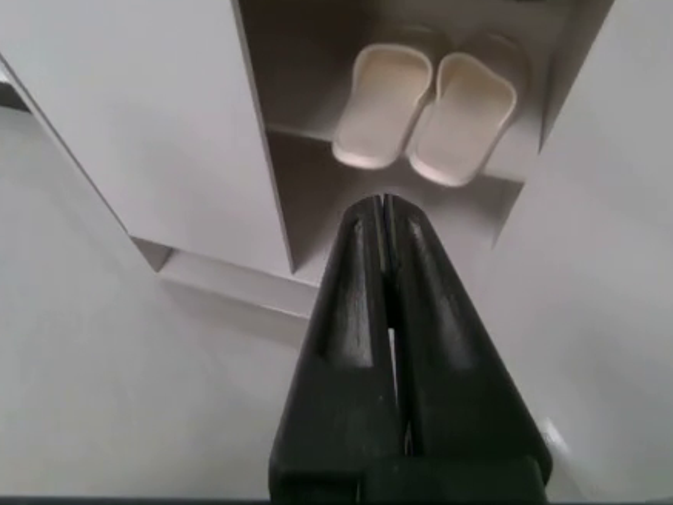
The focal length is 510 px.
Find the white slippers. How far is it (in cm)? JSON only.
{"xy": [461, 116], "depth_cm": 56.0}
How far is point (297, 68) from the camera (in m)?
0.615
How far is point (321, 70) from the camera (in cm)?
61.2
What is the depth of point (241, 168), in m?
0.542
